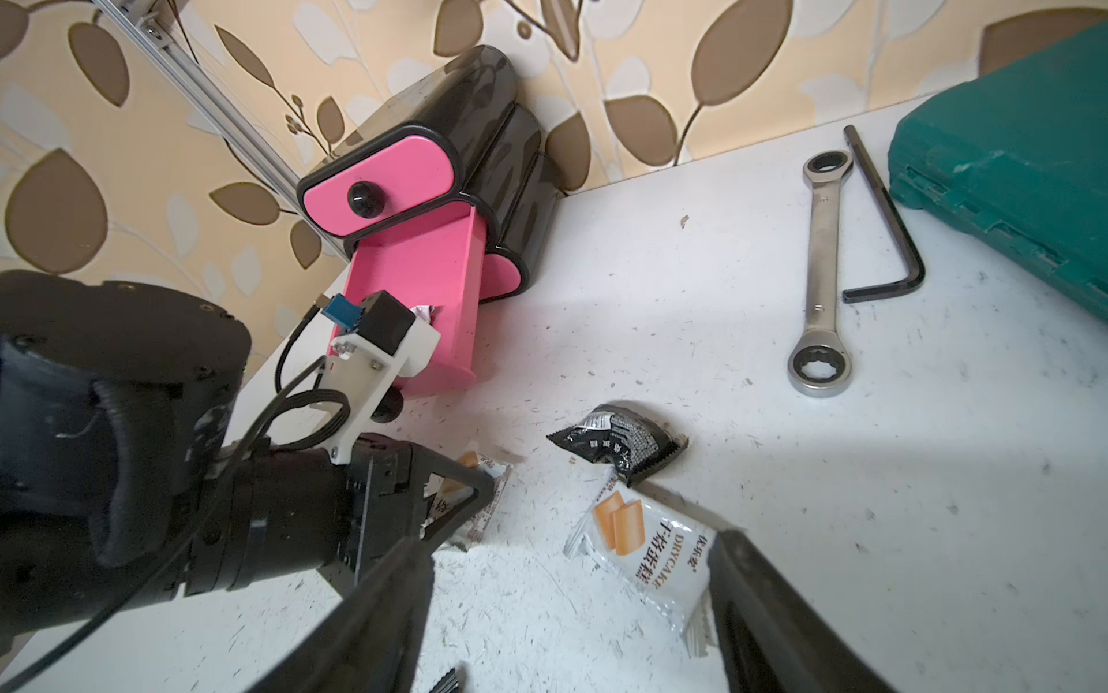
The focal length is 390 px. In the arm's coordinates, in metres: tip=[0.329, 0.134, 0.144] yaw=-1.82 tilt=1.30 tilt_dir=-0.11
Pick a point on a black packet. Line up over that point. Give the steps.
Black packet: pixel (618, 443)
Where the gripper would land: (691, 665)
Offset right in the image ≈ -0.016 m
Offset up in the image ≈ 0.101 m
Image right, in the arm's axes = (cos(yaw), sin(yaw)) = (cos(-1.82), sin(-1.82)) = (-0.247, -0.969)
Image up, in the arm's axes = (-sin(yaw), cos(yaw)) = (0.969, -0.247)
Move = offset right × image right + offset up × image up = -0.016 × (-0.247, -0.969) + 0.101 × (0.969, -0.247) = (0.102, -0.009) m
Target = tip + move = (0.329, 0.134) + (0.102, -0.009) = (0.431, 0.125) m
Distance to move = √(0.102² + (-0.009)²) = 0.102 m
Lined up already (within 0.02 m)? 0.102 ≥ 0.02, so no
